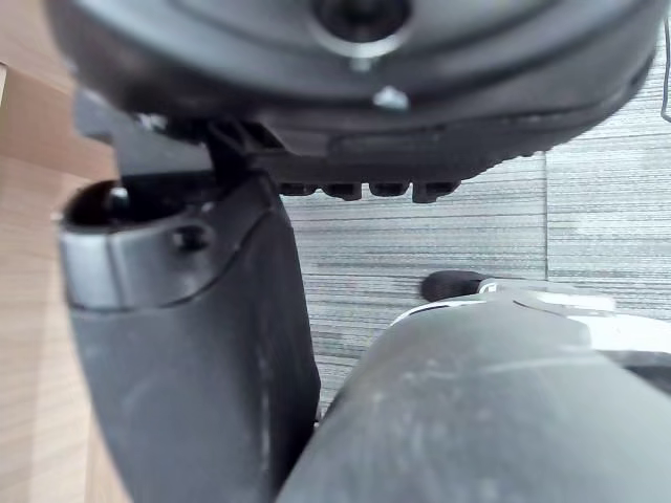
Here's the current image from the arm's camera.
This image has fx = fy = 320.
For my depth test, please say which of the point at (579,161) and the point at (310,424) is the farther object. point at (579,161)
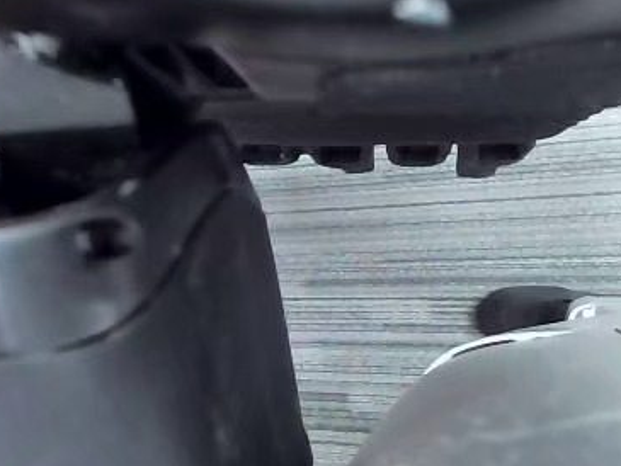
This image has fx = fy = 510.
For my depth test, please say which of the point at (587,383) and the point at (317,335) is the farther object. point at (317,335)
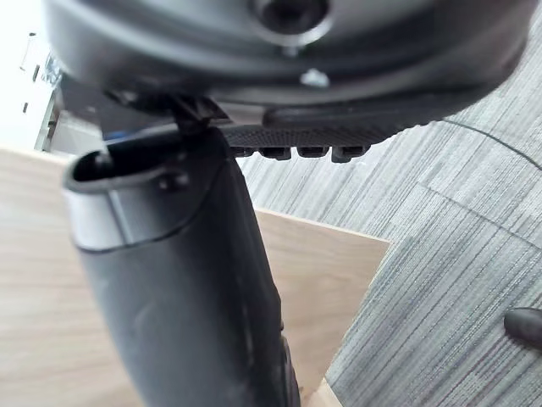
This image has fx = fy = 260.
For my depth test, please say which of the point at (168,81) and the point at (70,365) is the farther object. point at (70,365)
